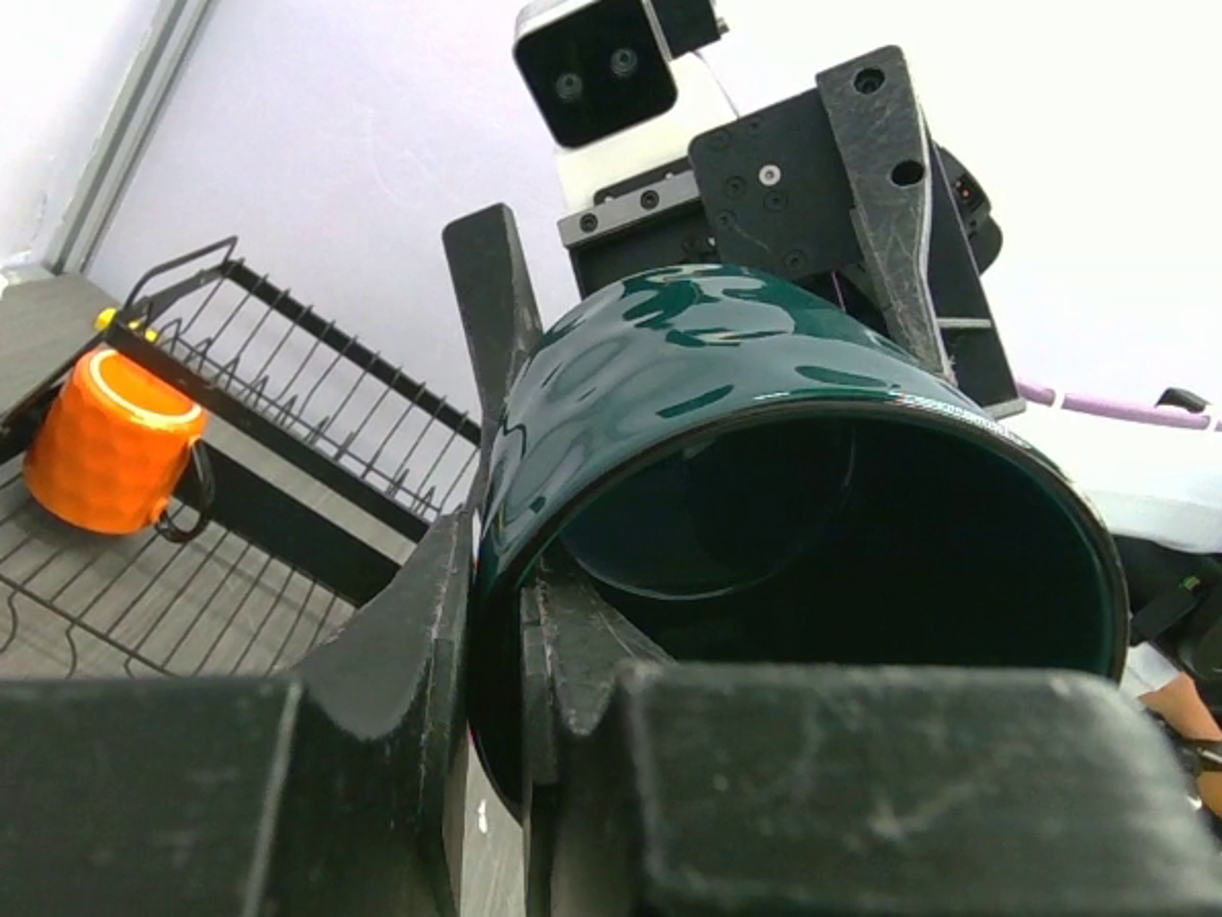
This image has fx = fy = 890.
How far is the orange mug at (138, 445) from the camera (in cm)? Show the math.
True size ~ 9.8 cm
Edge pixels: (94, 530), (169, 387)
Apparent size = sqrt((169 - 94)**2 + (530 - 387)**2) = 161 px
Distance = focal length * true size / apparent size = 890 * 9.8 / 161 = 54.2 cm
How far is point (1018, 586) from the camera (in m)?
0.138
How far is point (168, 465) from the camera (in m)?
0.546
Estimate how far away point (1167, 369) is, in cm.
75.5
